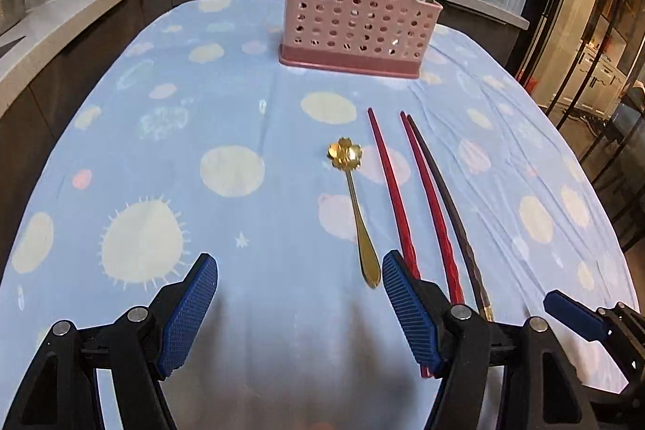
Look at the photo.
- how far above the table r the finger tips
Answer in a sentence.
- The tips are 4.2 centimeters up.
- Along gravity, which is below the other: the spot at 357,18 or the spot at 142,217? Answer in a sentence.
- It's the spot at 142,217.
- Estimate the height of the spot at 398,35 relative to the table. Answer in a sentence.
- Its height is 5.4 centimeters.
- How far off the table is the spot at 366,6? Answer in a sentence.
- Its height is 8.4 centimeters.
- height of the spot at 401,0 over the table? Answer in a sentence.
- It's 9.9 centimeters up.
